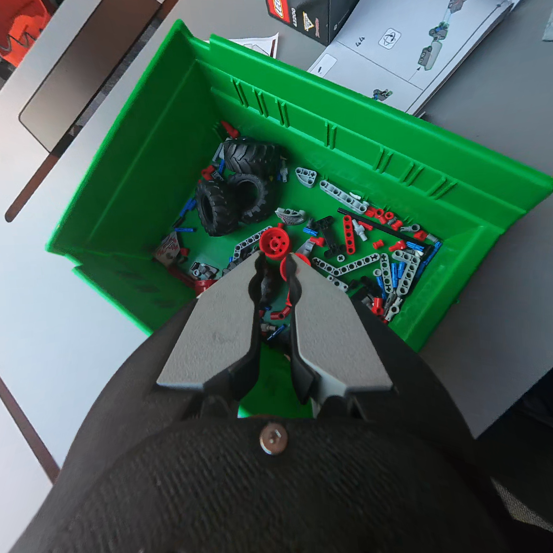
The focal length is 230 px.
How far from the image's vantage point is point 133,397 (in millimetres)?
61

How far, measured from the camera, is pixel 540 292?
20.6cm

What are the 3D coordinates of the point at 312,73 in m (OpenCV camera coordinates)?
(0.041, -0.229, 0.262)

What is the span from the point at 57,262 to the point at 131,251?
6.05 inches

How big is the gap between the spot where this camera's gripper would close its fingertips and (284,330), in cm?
11.8

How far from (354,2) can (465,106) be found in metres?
0.163

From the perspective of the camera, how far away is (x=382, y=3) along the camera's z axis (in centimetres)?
23.8

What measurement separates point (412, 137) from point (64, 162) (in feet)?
1.411

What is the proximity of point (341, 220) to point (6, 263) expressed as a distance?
0.468 meters

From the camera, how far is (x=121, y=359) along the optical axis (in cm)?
28.7

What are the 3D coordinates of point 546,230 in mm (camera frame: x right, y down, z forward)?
(242, -41, 208)

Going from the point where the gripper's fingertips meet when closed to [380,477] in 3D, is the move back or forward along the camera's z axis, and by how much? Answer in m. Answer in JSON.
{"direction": "back", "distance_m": 0.108}

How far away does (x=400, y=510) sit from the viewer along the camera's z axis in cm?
4.1

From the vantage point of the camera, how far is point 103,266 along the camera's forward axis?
0.684 ft

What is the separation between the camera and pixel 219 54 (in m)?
0.181

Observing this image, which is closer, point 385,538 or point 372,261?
point 385,538

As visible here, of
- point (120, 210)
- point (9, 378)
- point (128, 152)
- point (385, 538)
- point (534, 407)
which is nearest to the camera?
point (385, 538)

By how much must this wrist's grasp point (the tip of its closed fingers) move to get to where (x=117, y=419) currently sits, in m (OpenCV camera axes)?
(-0.038, 0.050, -0.096)

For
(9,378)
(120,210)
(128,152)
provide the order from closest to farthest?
(128,152), (120,210), (9,378)

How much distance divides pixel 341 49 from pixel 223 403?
352 mm

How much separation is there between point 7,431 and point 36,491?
8.8 centimetres

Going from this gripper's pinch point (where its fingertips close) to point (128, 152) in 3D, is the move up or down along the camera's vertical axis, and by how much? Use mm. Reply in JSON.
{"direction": "up", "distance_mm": 93}

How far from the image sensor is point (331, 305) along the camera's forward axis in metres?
0.092

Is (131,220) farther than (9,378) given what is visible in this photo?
No

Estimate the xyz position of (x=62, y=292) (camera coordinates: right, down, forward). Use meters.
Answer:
(-0.288, 0.021, 0.312)

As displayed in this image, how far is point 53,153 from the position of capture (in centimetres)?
33.4

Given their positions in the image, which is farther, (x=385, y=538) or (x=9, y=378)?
(x=9, y=378)
